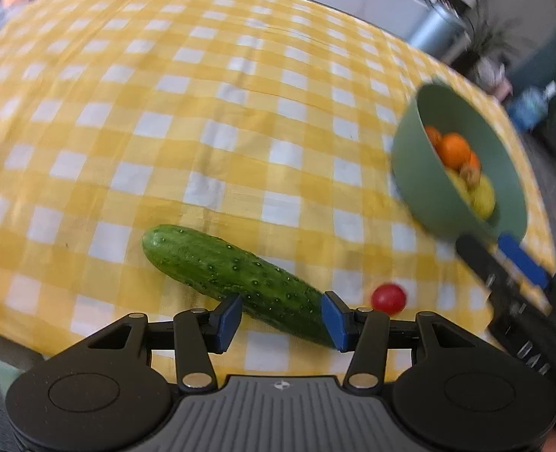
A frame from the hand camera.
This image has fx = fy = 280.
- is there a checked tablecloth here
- Yep
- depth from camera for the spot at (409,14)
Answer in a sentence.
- It's 1209 millimetres away.
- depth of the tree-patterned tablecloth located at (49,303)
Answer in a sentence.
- I can't spot any tree-patterned tablecloth.
